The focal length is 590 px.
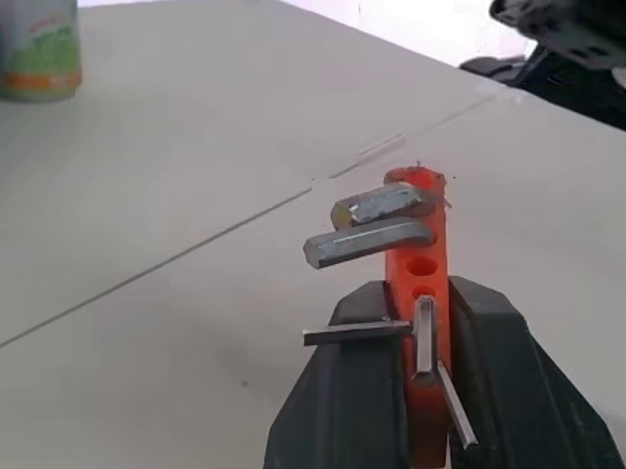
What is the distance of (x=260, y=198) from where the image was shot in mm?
362

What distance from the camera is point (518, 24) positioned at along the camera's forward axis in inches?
6.23

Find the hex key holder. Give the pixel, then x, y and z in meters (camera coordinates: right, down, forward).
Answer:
[415,258], at (0.016, 0.004, 0.088)

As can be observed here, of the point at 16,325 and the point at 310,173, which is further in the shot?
the point at 310,173

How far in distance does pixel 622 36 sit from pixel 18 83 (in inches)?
15.80

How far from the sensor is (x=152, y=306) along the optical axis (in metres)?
0.269

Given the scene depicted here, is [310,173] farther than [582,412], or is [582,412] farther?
[310,173]

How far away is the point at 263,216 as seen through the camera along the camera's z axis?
0.346 metres

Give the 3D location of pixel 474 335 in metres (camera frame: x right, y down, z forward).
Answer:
(0.021, 0.013, 0.074)

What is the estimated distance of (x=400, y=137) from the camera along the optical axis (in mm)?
481

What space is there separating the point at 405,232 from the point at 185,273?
0.718 feet

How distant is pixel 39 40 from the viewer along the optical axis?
411mm

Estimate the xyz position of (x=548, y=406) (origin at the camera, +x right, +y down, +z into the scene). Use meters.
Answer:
(0.027, 0.019, 0.063)

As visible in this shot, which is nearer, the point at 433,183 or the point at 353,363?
the point at 353,363

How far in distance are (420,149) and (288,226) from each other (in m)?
0.173

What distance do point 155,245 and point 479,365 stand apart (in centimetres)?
25.8

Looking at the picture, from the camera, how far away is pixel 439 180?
0.096m

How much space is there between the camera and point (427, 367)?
0.072 m
